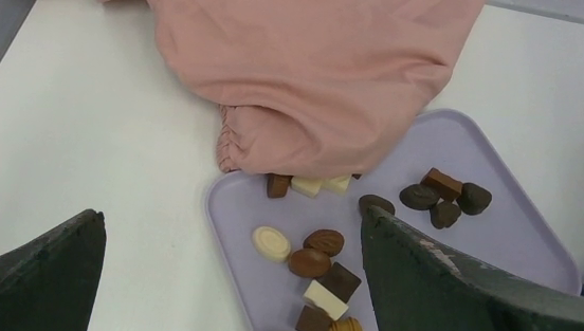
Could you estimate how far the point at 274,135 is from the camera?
1.345 ft

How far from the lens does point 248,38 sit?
45.1 cm

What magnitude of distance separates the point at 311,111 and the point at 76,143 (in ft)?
0.75

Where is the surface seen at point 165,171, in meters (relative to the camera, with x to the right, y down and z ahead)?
(-0.123, 0.006, 0.430)

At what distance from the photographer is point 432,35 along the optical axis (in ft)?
1.69

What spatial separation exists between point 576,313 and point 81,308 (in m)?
0.11

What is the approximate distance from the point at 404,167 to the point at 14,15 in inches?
18.89

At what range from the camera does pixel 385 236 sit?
12.8cm

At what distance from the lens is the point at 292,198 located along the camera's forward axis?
0.44 metres

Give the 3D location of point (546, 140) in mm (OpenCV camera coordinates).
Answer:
(279, -28, 538)

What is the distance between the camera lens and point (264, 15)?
1.516 ft

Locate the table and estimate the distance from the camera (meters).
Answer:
[131,170], 0.425 meters

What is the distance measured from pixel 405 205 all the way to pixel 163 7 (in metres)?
0.31

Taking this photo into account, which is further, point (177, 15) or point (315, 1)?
point (315, 1)

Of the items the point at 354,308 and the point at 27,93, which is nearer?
the point at 354,308

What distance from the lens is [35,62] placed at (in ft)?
1.51

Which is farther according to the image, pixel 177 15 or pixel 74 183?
pixel 177 15

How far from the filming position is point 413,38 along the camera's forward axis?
507 mm

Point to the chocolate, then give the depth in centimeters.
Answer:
(309, 262), 39.4 centimeters
